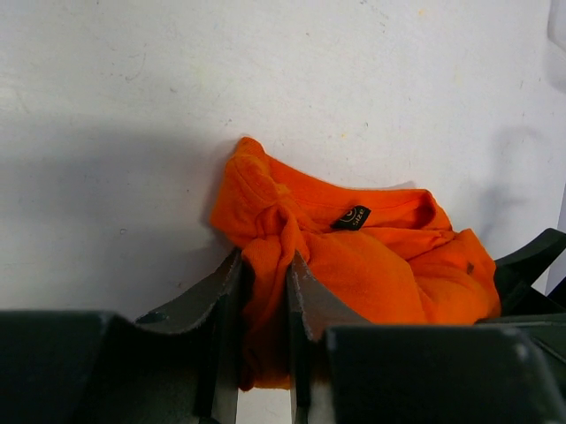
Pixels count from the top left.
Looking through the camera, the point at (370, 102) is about 20.7 centimeters away.
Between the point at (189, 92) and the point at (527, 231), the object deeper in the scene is the point at (527, 231).
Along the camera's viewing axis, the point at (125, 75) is 11.8 centimeters out.
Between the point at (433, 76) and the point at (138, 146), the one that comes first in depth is the point at (138, 146).
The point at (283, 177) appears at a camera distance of 16.9 centimeters.
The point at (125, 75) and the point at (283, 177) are 8.1 centimeters apart.
